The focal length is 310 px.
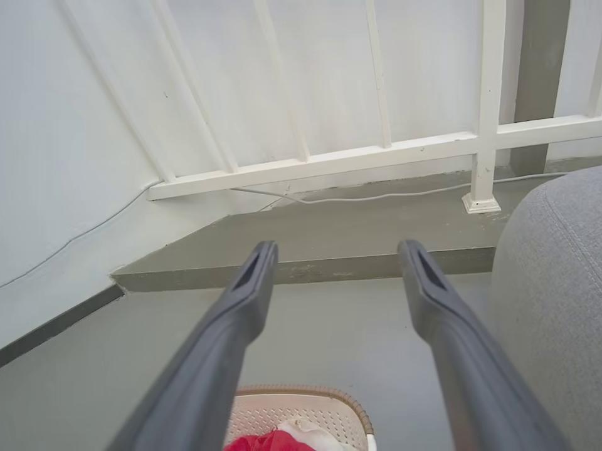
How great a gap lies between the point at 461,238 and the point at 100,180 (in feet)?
2.71

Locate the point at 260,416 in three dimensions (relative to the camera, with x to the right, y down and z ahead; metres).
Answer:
(-0.055, 0.265, 0.430)

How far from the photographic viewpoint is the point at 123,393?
624 millimetres

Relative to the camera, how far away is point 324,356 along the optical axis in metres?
0.56

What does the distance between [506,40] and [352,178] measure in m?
0.48

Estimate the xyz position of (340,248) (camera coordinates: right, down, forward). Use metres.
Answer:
(0.090, 0.051, 0.679)

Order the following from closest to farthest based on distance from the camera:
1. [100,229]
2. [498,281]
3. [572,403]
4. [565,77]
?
[572,403], [498,281], [565,77], [100,229]

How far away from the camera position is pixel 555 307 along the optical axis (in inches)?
9.49

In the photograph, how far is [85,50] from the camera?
2.130 feet

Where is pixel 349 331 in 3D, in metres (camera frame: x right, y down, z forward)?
(0.093, 0.202, 0.579)

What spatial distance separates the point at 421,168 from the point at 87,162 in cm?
82.4

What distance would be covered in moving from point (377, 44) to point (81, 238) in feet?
2.63

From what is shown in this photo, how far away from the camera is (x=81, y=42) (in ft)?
2.09

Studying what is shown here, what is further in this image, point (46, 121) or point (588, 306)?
point (46, 121)

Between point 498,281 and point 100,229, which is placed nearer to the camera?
point 498,281

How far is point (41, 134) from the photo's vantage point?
0.67 m

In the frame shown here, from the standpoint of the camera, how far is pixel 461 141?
0.57 meters

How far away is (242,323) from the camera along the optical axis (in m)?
0.08

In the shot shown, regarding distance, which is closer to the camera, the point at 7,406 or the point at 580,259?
the point at 580,259

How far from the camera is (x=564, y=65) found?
1.958 feet

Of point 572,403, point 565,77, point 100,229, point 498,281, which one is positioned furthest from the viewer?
point 100,229

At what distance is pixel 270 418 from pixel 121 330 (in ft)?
1.72

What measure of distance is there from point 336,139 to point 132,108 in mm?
497
